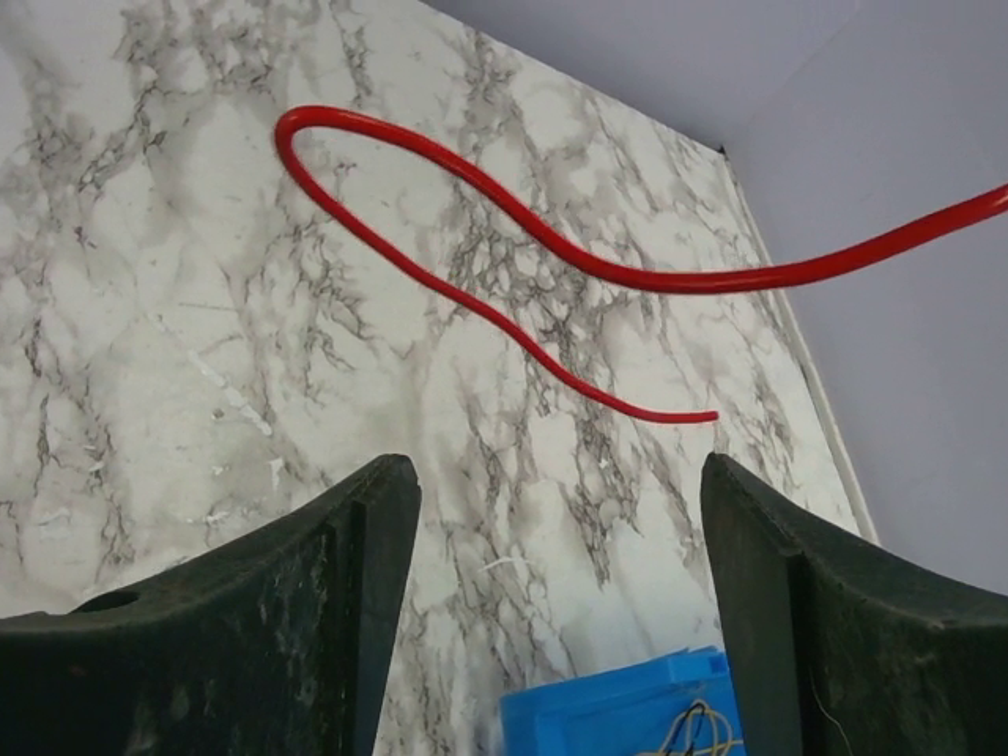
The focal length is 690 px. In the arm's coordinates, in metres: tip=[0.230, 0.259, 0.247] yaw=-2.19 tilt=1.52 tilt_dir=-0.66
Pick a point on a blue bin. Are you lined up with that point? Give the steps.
Blue bin: at (569, 712)
Where the gripper would land, going straight down: (254, 676)
Error right in the picture ≈ 0.124 m
Error up in the picture ≈ -0.011 m
Picture right, in the arm's axes = (cos(yaw), sin(yaw)) = (cos(-2.19), sin(-2.19)) = (-0.580, -0.814)
Picture up, in the arm's axes = (-sin(yaw), cos(yaw)) = (0.814, -0.580)
Move = error right × picture right + error up × picture up = 0.124 × (-0.580, -0.814) + (-0.011) × (0.814, -0.580) = (-0.081, -0.095) m
Goal = tip + move = (0.230, 0.259) + (-0.081, -0.095) = (0.149, 0.164) m
Length of the move = √((-0.081)² + (-0.095)²) = 0.125 m
Lined up (within 0.02 m)? 0.125 ≥ 0.02, so no
